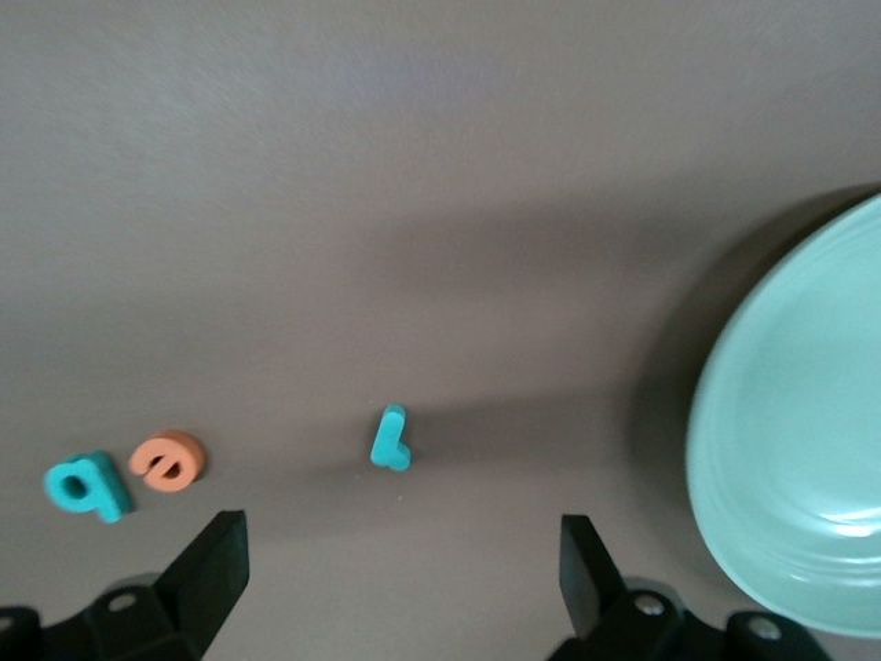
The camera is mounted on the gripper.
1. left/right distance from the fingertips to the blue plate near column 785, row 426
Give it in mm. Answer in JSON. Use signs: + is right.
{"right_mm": 156}
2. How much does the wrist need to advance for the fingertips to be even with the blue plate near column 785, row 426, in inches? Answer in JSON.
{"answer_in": 2.4}
